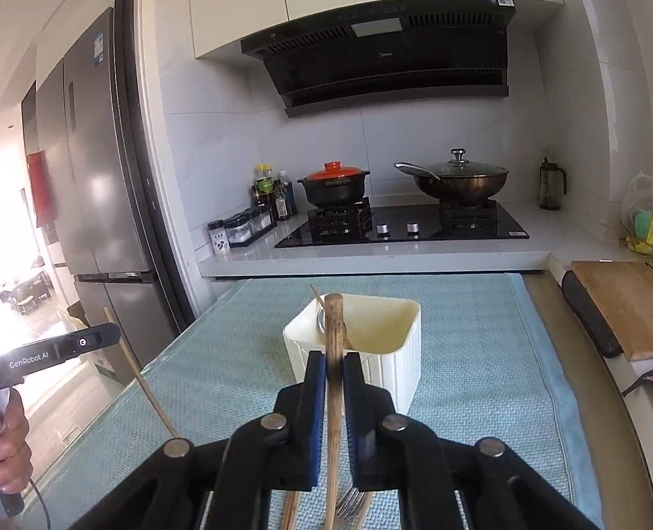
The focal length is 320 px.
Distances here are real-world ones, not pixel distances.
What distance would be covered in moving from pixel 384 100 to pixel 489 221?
59.2 centimetres

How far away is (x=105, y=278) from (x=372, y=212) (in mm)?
1161

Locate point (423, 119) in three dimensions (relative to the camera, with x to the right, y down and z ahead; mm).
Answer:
(377, -574, 1096)

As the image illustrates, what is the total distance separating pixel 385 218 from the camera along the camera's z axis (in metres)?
1.059

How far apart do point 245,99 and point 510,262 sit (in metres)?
1.200

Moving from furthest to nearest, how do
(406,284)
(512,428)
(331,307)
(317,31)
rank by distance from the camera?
(317,31), (406,284), (512,428), (331,307)

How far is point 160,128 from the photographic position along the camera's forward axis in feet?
2.547

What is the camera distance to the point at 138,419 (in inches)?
16.37

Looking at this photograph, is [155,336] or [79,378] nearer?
[155,336]

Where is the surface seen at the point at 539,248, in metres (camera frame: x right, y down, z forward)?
(0.520, -0.046, 0.642)

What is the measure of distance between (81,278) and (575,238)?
1.992m

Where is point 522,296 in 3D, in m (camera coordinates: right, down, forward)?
(0.415, 0.063, 0.572)

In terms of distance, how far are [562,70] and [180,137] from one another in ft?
4.200

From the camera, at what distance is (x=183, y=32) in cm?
80.0

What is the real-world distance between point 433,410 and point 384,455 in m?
0.361

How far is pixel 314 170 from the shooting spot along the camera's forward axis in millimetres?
1313

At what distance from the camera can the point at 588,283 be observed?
0.426 m

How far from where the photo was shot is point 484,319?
537mm

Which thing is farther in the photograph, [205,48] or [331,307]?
[205,48]

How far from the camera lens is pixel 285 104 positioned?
113.3cm

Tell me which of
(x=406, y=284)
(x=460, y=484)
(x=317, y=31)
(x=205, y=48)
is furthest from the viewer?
(x=205, y=48)

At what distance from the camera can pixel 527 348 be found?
434mm

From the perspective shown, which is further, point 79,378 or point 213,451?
point 79,378
